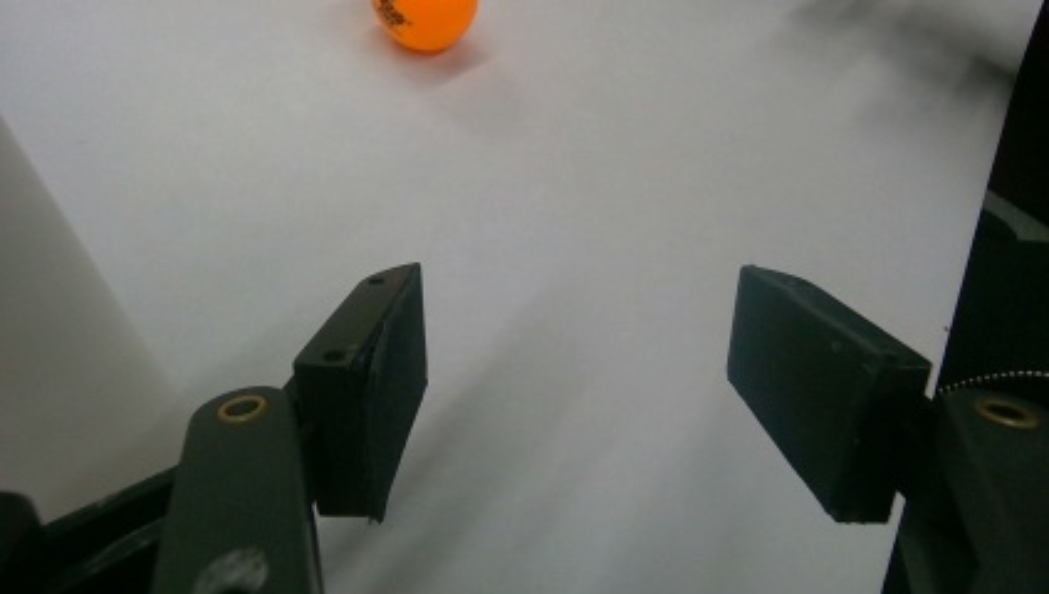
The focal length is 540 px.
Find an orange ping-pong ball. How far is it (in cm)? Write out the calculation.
Location: (434, 30)
Endpoints: (382, 25), (468, 25)
Apparent size = 468 - 382 = 86 px
Actual size ≈ 3.1 cm
Depth = focal length × actual size / apparent size = 540 × 3.1 / 86 = 19.5 cm
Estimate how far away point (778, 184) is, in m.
0.218
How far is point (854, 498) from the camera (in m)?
0.073
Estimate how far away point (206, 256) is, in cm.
14.6
